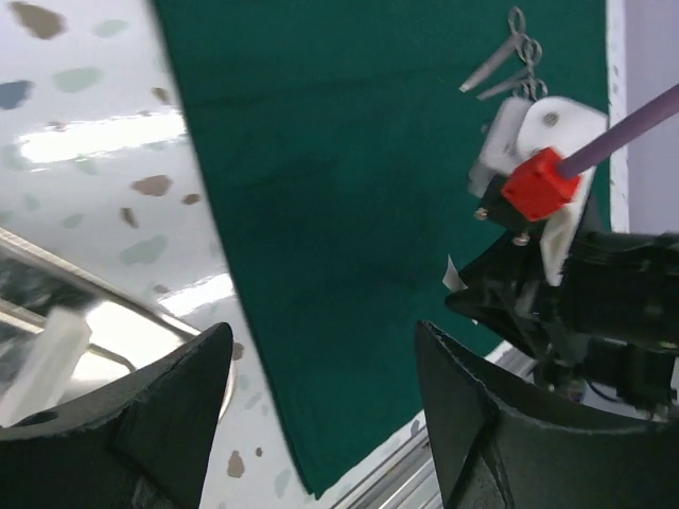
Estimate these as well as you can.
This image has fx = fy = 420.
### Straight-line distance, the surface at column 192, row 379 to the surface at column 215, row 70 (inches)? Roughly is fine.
8 inches

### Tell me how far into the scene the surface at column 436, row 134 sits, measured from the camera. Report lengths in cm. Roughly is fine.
37 centimetres

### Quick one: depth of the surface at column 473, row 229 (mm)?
419 millimetres

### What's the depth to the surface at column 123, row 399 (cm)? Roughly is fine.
8 centimetres

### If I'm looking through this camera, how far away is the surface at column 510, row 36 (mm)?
429 millimetres

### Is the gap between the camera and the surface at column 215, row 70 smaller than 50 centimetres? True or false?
true

